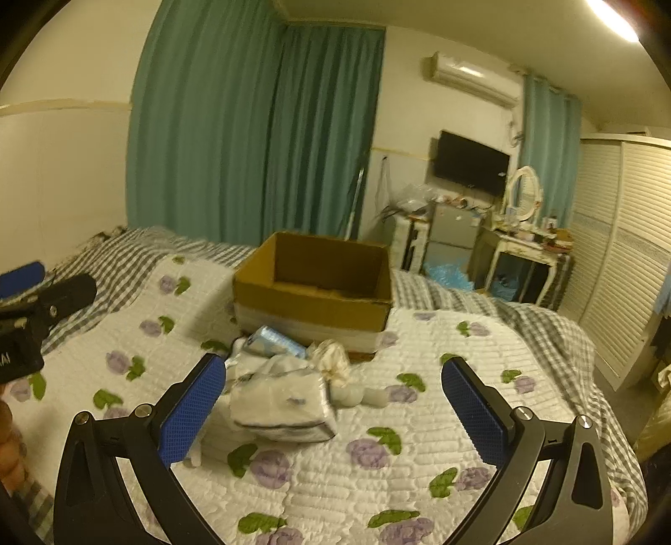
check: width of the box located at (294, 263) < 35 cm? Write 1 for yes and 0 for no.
1
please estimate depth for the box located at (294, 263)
491 mm
